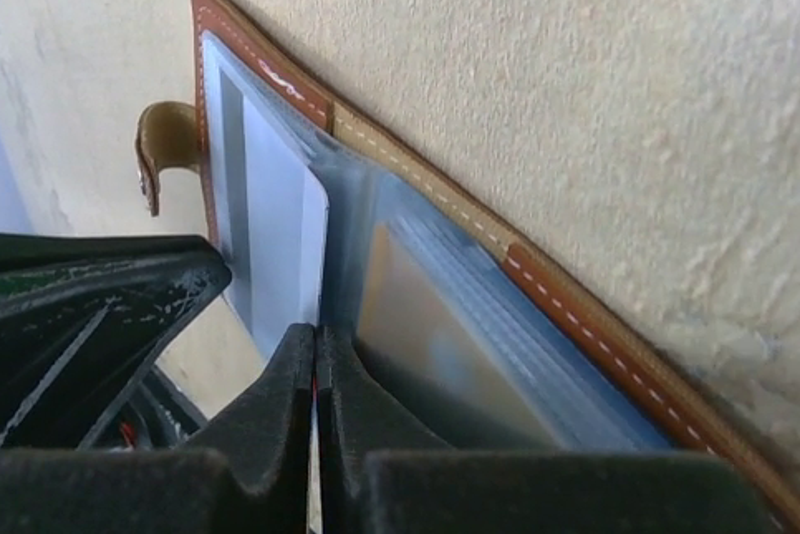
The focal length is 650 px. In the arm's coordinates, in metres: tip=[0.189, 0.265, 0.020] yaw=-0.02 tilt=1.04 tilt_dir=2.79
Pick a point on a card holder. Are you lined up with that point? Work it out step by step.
Card holder: at (174, 133)
Where the gripper would land if it went straight down: (353, 321)
Error right in the picture ≈ -0.068 m
Error up in the picture ≈ 0.026 m
Picture right, in the arm's axes = (cos(yaw), sin(yaw)) = (cos(-0.02), sin(-0.02)) = (1.000, -0.020)
Picture up, in the arm's axes = (-sin(yaw), cos(yaw)) = (0.020, 1.000)
Move = error right × picture right + error up × picture up = -0.068 × (1.000, -0.020) + 0.026 × (0.020, 1.000) = (-0.067, 0.027) m
Goal = tip + move = (0.189, 0.265) + (-0.067, 0.027) = (0.122, 0.292) m
Length of the move = √((-0.067)² + 0.027²) = 0.072 m
Lined up (within 0.02 m)? 0.072 ≥ 0.02, so no
